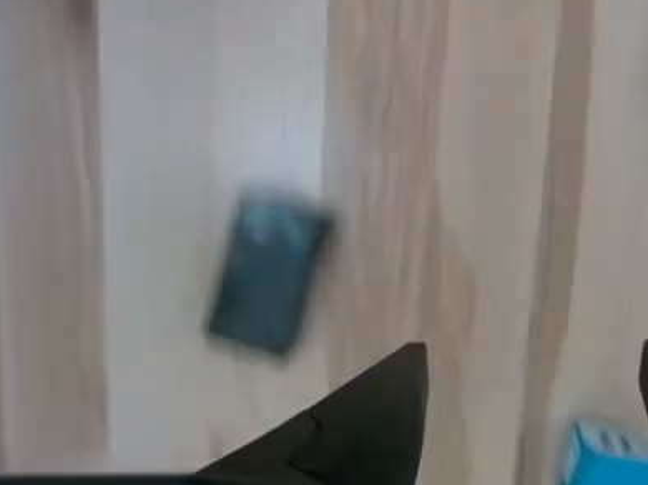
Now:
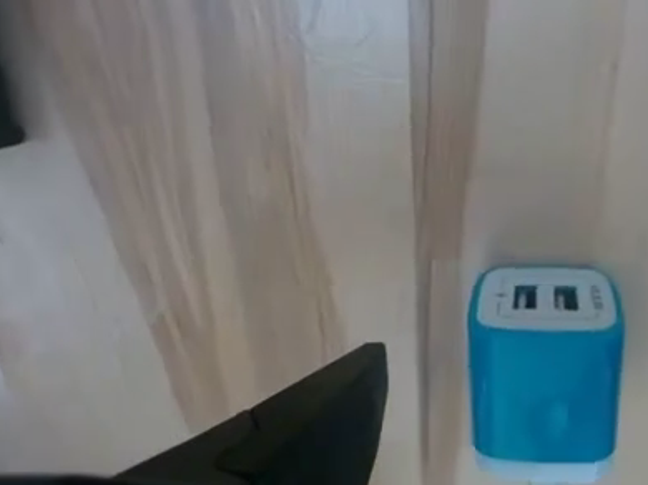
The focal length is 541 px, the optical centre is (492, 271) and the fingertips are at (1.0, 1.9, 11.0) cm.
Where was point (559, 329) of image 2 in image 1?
[626, 458]
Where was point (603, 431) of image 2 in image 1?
out of view
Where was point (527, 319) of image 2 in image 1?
[607, 452]
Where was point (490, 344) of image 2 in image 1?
[586, 460]
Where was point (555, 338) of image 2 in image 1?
[623, 463]
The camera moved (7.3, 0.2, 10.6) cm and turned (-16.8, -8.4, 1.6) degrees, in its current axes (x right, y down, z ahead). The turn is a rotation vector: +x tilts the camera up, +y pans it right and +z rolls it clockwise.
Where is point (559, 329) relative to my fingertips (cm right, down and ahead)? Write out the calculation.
In image 1: (626, 458)
Lens distortion: small
Corrected for the turn = (626, 458) rotated by (16.8, 8.4, -1.6) degrees = (707, 292)
Shift in x = 707 - 559 = 148 px
Pixels from centre = 707 - 492 = 215 px
Depth = (focal length · move right - pixels from centre · move ahead) / shift = (541 · 7.3 - 215 · 10.6) / 148 = (3949.3 - 2279) / 148 = 1670.3 / 148 = 11.3 cm
Right of the camera = (x - centre x) · depth / focal length = (559 - 492) · 11.3 / 541 = 1.4 cm
Down from the camera = (y - centre y) · depth / focal length = (329 - 271) · 11.3 / 541 = 1.2 cm
Offset = (right, down, depth) - fingertips = (1.4, 1.2, 11.3) - (1.0, 1.9, 11.0) = (0.4, -0.7, 0.3) cm
Between the fingers? maybe
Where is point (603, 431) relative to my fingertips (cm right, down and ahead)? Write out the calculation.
In image 1: out of view, so can't triangulate
Estimated depth ≈ 13.0 cm
Right of the camera = (x - centre x) · depth / focal length = (603 - 492) · 13.0 / 541 = 2.7 cm
Down from the camera = (y - centre y) · depth / focal length = (431 - 271) · 13.0 / 541 = 3.8 cm
Offset = (right, down, depth) - fingertips = (2.7, 3.8, 13.0) - (1.0, 1.9, 11.0) = (1.7, 1.9, 2.0) cm
Between the fingers? no
